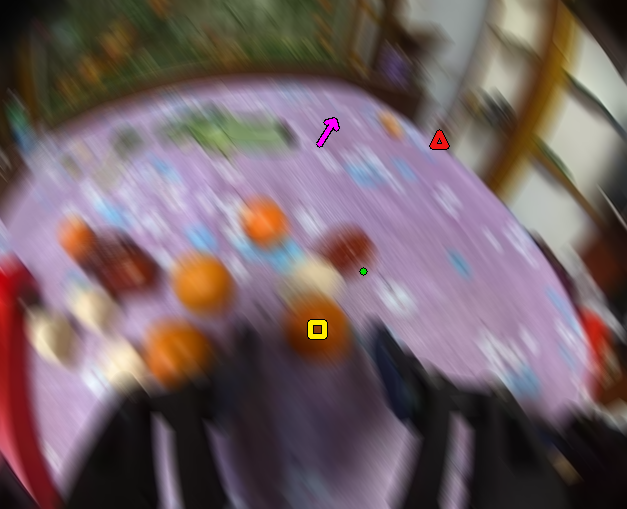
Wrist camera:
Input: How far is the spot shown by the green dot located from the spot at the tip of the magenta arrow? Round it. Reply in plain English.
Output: A string stretched from the spot shown by the green dot to the spot at the tip of the magenta arrow would measure 31 cm.
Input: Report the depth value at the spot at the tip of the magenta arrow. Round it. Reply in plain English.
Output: The distance from the camera to the spot at the tip of the magenta arrow comes out to 36 cm.
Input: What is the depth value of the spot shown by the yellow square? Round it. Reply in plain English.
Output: The spot shown by the yellow square has a depth from the camera of 11 cm.
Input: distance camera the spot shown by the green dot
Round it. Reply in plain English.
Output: The distance from the camera to the spot shown by the green dot comes out to 17 cm.
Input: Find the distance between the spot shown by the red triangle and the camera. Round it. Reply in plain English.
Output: The spot shown by the red triangle sits 114 cm from the camera.
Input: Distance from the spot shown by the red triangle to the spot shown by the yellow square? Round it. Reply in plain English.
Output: Measured point to point, the spot shown by the yellow square and the spot shown by the red triangle are 148 cm apart.
